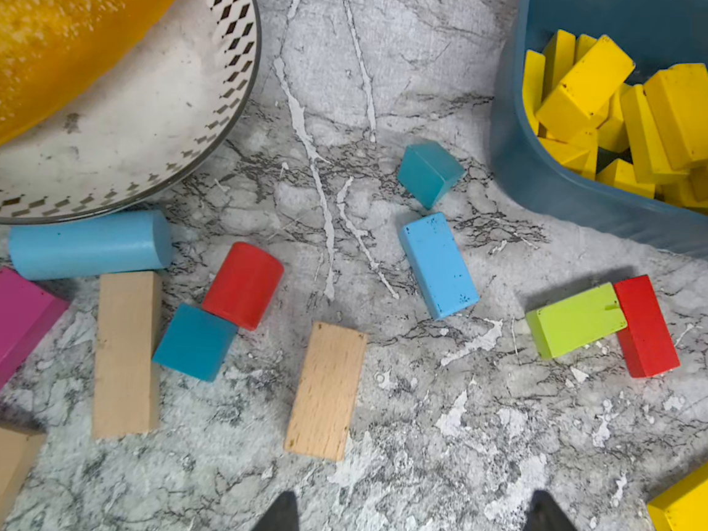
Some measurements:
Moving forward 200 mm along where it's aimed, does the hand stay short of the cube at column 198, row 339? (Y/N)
N
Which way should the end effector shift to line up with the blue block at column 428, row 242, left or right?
right
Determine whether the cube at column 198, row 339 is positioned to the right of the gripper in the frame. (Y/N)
N
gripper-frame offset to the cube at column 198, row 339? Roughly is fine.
left by 104 mm; down by 32 mm; forward by 109 mm
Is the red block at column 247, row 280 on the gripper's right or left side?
left
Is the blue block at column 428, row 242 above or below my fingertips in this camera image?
above
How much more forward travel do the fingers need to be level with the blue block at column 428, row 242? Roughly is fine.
around 165 mm
